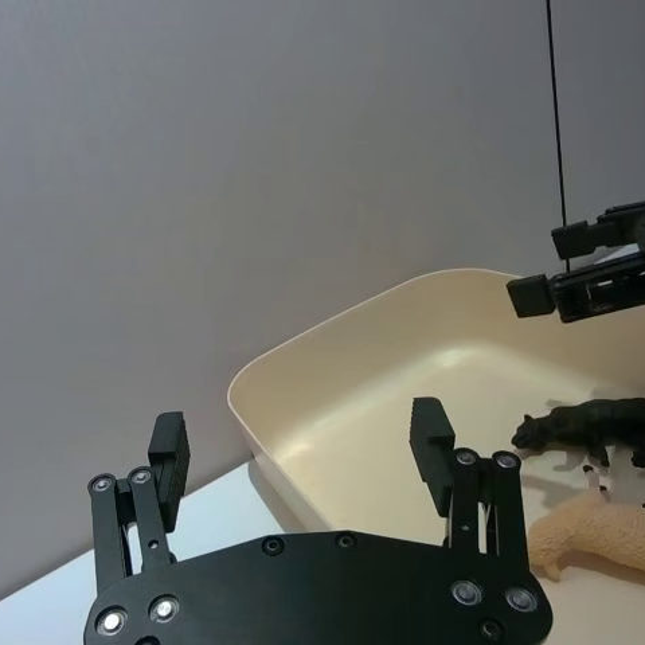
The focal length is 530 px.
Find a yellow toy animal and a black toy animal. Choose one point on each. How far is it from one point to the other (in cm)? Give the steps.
Yellow toy animal: at (634, 536), depth ≈ 26.1 cm
Black toy animal: at (591, 423), depth ≈ 33.0 cm
Gap in the image plane ≈ 4.7 cm
Depth gap = 33.0 − 26.1 = 6.9 cm
Distance = √(gap in the image plane² + depth gap²) = √(4.7² + 6.9²) = 8.3 cm
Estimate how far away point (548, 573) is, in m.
0.268
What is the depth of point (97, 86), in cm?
31.4
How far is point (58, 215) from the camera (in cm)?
32.1
